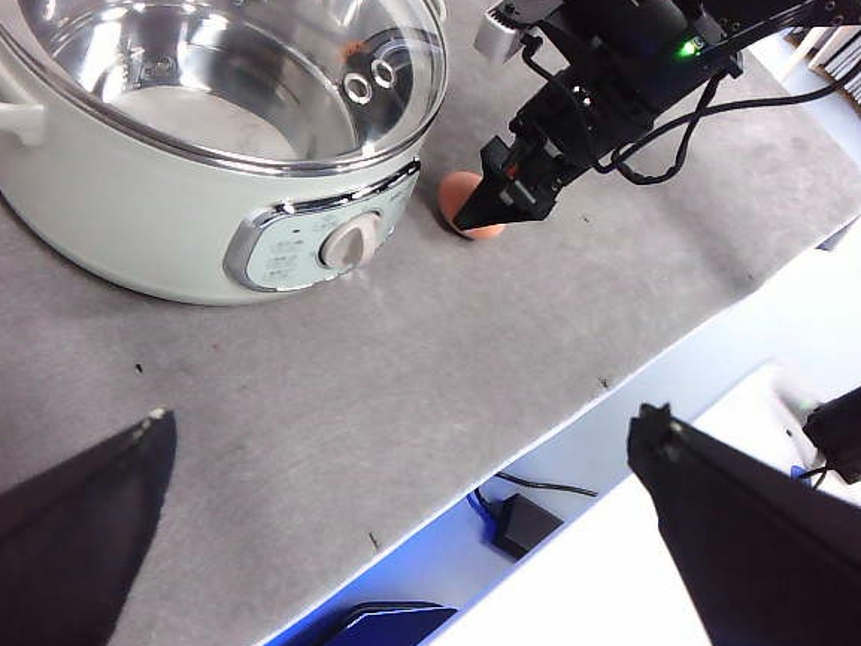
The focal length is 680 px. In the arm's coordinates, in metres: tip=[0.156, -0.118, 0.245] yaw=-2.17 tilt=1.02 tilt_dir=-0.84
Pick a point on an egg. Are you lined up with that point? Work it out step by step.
Egg: pixel (457, 193)
Where the gripper would land if lowered straight down: (217, 634)
Error right in the picture ≈ 0.129 m
Error up in the picture ≈ 0.308 m
Picture right, in the arm's axes = (cos(yaw), sin(yaw)) = (cos(-2.17), sin(-2.17)) = (-0.564, -0.826)
Picture up, in the arm's axes = (-sin(yaw), cos(yaw)) = (0.826, -0.564)
Move = error right × picture right + error up × picture up = 0.129 × (-0.564, -0.826) + 0.308 × (0.826, -0.564) = (0.182, -0.280) m
Target = tip + move = (0.156, -0.118) + (0.182, -0.280) = (0.338, -0.398) m
Distance to move = √(0.182² + (-0.280)²) = 0.334 m
Lined up (within 0.02 m)? 0.334 ≥ 0.02, so no
